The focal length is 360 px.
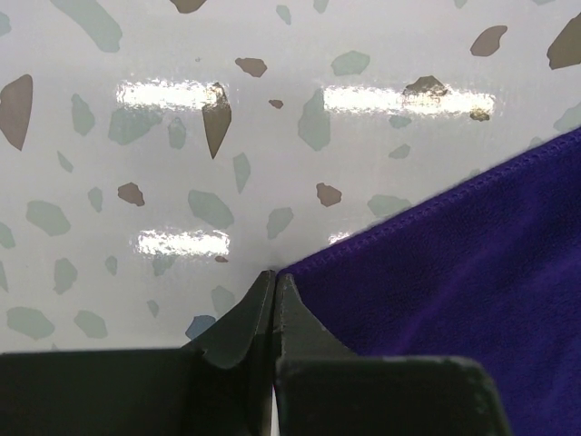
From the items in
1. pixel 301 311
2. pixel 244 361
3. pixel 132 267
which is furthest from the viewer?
pixel 132 267

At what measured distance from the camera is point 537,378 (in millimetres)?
166

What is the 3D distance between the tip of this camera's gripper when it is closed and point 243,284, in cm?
1.5

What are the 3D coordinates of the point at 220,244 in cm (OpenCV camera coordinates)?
(-3.2, 1.0, 14.7)

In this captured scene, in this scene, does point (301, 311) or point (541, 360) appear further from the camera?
point (541, 360)

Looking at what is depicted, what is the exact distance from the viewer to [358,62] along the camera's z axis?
130mm

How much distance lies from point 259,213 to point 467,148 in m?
0.087

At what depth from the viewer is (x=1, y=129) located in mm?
133

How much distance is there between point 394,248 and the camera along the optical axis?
0.487 ft

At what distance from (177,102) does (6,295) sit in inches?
4.43

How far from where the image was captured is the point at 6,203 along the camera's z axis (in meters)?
0.140

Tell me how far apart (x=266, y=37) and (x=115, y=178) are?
79mm

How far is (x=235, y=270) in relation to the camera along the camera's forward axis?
0.151 meters

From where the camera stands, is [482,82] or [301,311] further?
[482,82]

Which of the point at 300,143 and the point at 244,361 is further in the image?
the point at 300,143

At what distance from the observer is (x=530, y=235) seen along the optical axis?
146mm

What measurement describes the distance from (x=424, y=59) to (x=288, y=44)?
5.1 centimetres

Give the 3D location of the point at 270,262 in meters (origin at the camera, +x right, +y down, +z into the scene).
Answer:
(-0.011, 0.017, 0.150)

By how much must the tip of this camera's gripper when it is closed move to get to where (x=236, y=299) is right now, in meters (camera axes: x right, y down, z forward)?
(-0.018, 0.010, 0.006)

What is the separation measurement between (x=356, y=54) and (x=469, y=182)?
68mm

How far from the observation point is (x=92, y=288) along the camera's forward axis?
5.95 inches

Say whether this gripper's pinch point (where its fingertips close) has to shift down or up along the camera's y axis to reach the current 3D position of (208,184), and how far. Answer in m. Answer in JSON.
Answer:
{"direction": "up", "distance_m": 0.039}

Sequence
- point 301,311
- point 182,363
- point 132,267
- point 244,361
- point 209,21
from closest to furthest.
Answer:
point 182,363
point 244,361
point 301,311
point 209,21
point 132,267

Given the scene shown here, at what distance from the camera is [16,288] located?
5.91 inches

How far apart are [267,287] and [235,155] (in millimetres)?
53

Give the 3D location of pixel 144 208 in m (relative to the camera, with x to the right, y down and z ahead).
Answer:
(-0.061, -0.005, 0.142)

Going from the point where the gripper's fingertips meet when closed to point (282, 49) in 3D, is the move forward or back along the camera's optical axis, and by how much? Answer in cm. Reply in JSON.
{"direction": "back", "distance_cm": 2.0}
